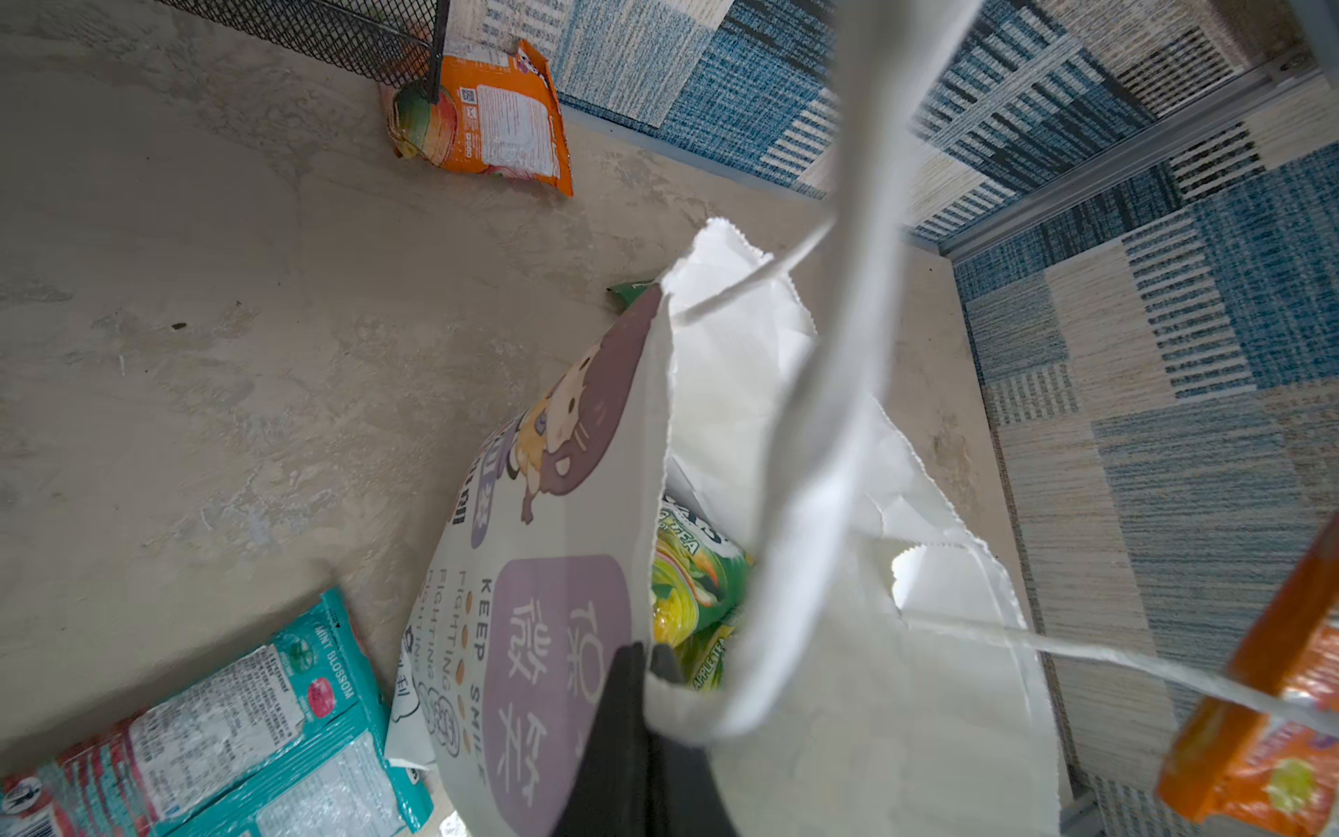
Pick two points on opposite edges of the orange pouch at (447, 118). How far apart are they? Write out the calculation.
Physical span: about 14.3 cm
Edges: (387, 118), (561, 118)
Span in pixels = 561 - 387 = 174 px
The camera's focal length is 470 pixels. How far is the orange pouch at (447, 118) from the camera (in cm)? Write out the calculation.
Depth = focal length * physical span / span in pixels = 470 * 14.3 / 174 = 38.6 cm
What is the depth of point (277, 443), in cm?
29.3
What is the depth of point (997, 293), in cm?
73.8
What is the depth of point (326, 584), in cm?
28.8
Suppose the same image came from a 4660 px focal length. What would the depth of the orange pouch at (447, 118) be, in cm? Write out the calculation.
Depth = focal length * physical span / span in pixels = 4660 * 14.3 / 174 = 383.0 cm
